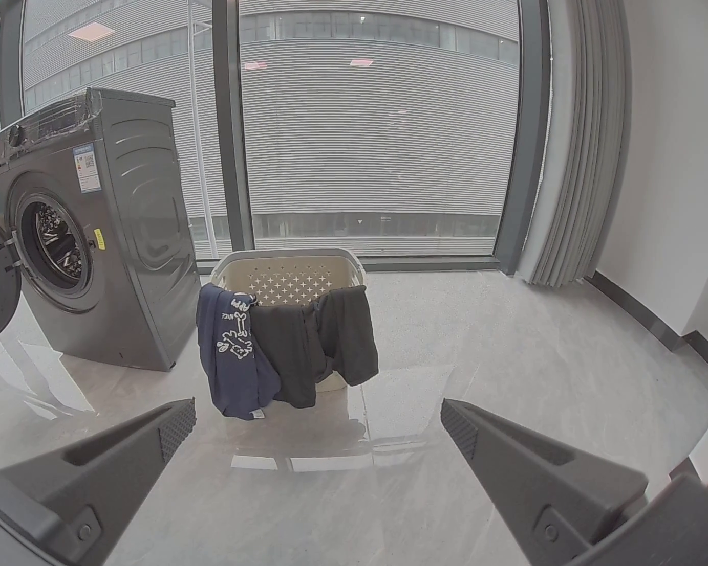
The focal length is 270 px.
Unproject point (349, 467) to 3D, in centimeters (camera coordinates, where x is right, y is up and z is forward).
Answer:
(0.2, -43.5, 56.2)

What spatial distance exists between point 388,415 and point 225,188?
42.19 inches

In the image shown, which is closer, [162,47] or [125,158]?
[125,158]

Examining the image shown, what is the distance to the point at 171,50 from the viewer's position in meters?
0.775

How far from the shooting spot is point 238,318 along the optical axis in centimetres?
51.4

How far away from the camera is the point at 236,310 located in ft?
1.680

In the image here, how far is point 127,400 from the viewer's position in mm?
594

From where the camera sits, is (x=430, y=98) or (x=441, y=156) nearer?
(x=430, y=98)

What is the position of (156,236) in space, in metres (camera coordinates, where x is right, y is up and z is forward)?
(-0.576, 0.133, 0.643)

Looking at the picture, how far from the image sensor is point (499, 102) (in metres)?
1.159

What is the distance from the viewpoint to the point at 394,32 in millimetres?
936

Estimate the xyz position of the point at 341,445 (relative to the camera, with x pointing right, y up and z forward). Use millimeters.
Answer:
(-20, -406, 612)

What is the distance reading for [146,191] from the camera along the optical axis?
1.876ft

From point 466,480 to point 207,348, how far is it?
0.681 meters

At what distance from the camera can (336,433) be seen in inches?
25.14

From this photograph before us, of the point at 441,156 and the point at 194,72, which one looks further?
the point at 441,156

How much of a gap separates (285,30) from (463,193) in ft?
3.937

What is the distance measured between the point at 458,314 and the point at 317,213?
82.8cm

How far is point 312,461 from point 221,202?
1.187 m

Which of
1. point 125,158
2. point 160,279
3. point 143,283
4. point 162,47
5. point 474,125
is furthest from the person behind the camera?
point 474,125

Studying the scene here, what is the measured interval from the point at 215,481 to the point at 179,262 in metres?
0.687

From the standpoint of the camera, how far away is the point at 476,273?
1498mm

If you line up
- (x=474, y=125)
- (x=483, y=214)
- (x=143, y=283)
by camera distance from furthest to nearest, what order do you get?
(x=483, y=214) > (x=474, y=125) > (x=143, y=283)
